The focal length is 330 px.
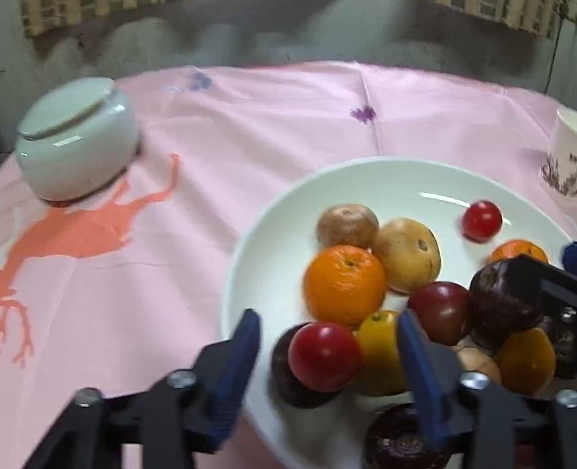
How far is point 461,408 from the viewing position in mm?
65

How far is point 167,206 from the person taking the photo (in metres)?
0.260

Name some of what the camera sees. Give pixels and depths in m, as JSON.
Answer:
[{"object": "plate", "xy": [272, 233], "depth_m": 0.210}, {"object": "red tomato", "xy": [324, 355], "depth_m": 0.120}]

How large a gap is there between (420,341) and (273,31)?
2.950 feet

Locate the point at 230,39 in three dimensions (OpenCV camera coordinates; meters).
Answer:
(-0.171, -0.526, 0.789)

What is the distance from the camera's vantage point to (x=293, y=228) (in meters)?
0.220

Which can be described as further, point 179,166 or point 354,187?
point 179,166

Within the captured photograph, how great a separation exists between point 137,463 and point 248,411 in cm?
8.0

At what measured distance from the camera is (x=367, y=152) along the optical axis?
0.304m

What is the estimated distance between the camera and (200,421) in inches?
2.65

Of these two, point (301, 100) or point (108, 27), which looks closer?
point (301, 100)

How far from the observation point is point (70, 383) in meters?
0.159

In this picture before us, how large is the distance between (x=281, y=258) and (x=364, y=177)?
9.4cm

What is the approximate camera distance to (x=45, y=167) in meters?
0.236

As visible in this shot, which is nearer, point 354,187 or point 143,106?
point 354,187

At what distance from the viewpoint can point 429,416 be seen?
6.9cm

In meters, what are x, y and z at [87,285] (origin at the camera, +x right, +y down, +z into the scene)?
(-0.147, 0.037, 0.208)

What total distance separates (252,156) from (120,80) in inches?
12.84
